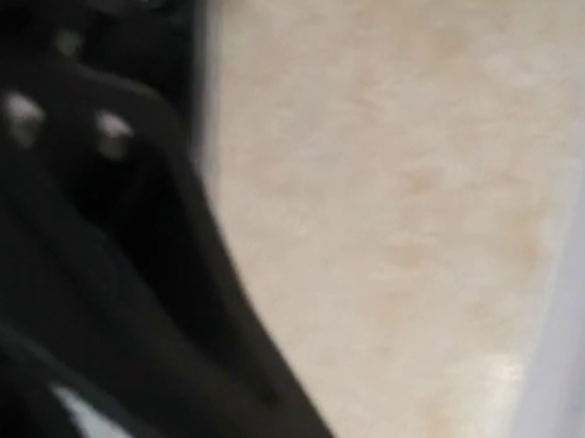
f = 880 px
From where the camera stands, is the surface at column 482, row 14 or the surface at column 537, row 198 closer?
the surface at column 537, row 198
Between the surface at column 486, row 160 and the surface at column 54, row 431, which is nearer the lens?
the surface at column 54, row 431
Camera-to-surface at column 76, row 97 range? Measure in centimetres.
12.0 cm
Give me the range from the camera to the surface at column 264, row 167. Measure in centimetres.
49.6 cm
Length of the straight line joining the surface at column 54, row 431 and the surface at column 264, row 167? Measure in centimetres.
35.7 cm
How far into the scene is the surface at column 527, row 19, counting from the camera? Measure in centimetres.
39.8 cm
